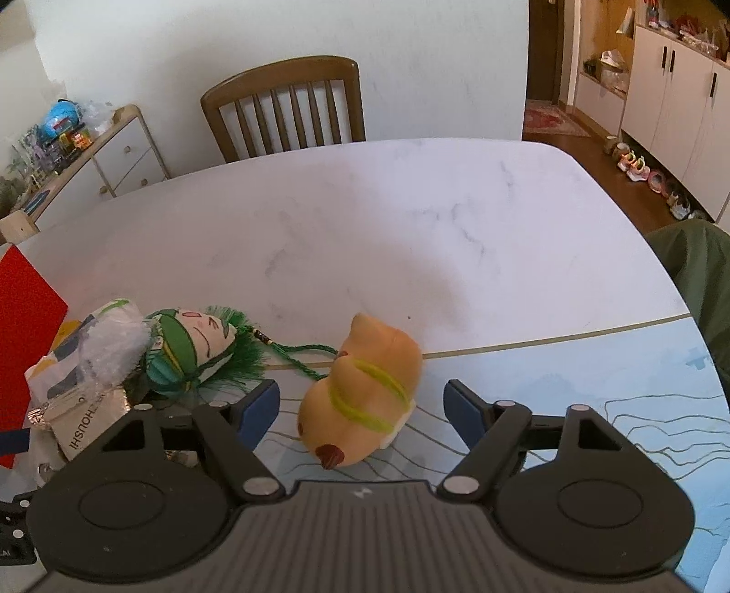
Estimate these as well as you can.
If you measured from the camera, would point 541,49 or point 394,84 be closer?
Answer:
point 394,84
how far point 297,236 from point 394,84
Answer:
approx. 34 inches
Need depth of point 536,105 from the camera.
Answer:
approx. 83 inches
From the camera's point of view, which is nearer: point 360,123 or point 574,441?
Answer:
point 574,441
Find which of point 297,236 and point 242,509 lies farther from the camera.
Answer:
point 297,236
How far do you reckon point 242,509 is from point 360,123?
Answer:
approx. 37 inches
